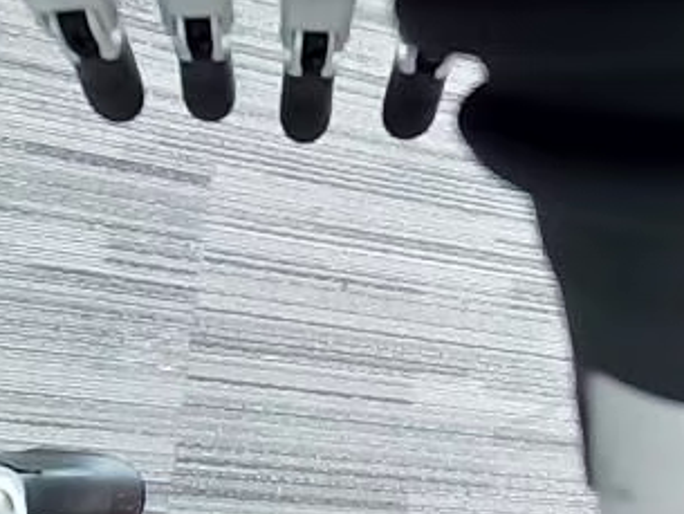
**What distance is point (476, 283) from the camera at?**
about 0.700 metres

**What's the depth of point (59, 492) in this frame?**
about 0.511 metres

**Give the depth of point (633, 456) relative to the camera.**
about 0.101 metres

